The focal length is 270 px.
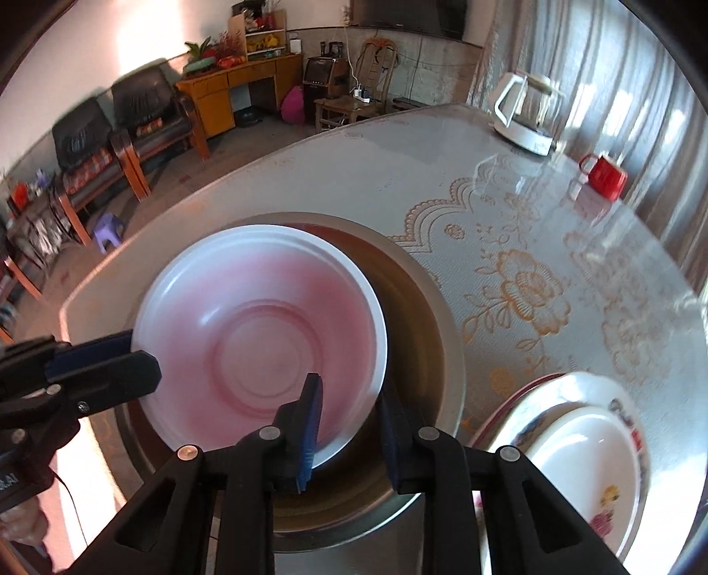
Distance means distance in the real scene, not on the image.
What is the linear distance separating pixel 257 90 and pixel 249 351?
3090 mm

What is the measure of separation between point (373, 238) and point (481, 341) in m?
0.097

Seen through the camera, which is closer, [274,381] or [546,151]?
[274,381]

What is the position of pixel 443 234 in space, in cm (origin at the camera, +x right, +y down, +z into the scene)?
(8.0, -6.2, 21.2)

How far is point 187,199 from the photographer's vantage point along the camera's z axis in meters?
0.235

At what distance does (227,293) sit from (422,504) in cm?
15.2

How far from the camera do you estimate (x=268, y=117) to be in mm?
2261

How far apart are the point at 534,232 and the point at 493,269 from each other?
0.322ft

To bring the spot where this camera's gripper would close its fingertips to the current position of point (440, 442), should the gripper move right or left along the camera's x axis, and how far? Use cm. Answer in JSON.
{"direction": "right", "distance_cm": 2.5}

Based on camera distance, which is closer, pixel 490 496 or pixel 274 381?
pixel 490 496

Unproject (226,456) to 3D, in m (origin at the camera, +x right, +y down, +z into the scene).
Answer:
(-0.034, 0.042, 0.064)

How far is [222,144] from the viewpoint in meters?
1.958

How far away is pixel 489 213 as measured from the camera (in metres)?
0.236

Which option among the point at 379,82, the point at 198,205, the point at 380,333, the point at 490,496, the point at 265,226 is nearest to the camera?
the point at 490,496

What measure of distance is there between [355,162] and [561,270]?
0.246 meters

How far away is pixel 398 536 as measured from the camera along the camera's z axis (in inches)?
3.95

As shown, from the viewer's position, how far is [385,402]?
0.088m

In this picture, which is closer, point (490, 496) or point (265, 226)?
point (490, 496)

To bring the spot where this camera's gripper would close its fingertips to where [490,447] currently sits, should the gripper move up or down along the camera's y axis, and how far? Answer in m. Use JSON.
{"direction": "down", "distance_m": 0.024}

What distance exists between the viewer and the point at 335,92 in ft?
5.632

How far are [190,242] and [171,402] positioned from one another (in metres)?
0.154

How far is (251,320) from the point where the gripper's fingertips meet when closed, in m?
0.062

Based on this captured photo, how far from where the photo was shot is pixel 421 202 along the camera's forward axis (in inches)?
9.24

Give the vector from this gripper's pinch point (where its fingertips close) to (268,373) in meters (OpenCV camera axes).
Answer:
(-0.041, -0.003, 0.003)

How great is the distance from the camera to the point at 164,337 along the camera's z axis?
10.7 cm

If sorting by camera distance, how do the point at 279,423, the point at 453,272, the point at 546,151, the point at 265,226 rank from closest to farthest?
the point at 279,423, the point at 265,226, the point at 453,272, the point at 546,151

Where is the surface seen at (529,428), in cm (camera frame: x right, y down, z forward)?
(8.3, 5.5, 9.5)
